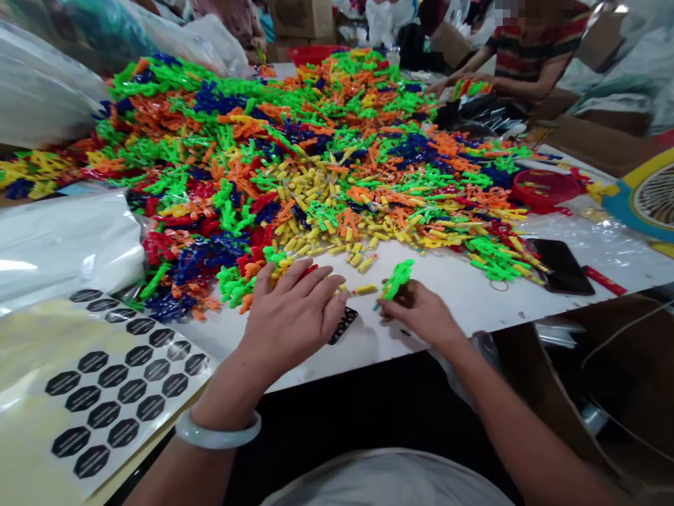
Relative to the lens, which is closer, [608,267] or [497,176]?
[608,267]

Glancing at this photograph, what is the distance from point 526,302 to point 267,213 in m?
0.523

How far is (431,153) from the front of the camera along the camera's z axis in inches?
21.98

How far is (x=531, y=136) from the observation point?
696mm

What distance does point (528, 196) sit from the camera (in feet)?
1.629

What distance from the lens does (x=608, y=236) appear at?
44.5 centimetres

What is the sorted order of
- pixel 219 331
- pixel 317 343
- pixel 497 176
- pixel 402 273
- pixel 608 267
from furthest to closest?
pixel 497 176
pixel 608 267
pixel 219 331
pixel 402 273
pixel 317 343

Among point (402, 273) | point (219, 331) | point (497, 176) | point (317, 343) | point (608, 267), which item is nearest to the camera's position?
point (317, 343)

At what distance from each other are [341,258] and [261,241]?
159 mm

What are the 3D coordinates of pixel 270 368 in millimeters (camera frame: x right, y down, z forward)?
(-55, 127, 187)

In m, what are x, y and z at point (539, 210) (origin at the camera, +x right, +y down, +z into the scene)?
(0.491, -0.138, 0.501)

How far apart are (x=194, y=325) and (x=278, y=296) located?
0.221 metres

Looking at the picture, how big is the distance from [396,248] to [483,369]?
0.291 metres

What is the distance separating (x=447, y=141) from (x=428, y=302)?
59.0 centimetres

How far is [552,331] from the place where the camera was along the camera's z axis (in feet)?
2.291

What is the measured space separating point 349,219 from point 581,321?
0.937 metres

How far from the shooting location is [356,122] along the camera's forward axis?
0.783m

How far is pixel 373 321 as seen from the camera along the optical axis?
35.2 centimetres

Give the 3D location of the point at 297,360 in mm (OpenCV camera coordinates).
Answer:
(-34, 124, 195)

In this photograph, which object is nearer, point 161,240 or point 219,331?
point 219,331

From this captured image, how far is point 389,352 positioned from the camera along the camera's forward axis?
0.317 meters

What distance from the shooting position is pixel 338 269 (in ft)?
1.415

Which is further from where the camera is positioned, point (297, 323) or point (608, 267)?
point (608, 267)
